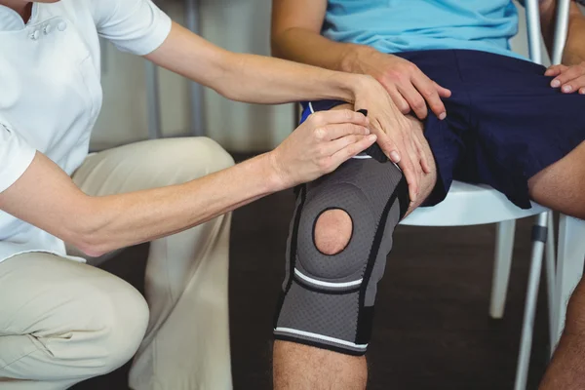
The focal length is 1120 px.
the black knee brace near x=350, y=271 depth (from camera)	1.45 metres
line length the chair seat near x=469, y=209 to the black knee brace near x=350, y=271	0.28 metres
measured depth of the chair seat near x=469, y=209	1.65 metres
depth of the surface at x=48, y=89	1.60 metres
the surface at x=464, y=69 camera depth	1.74 metres
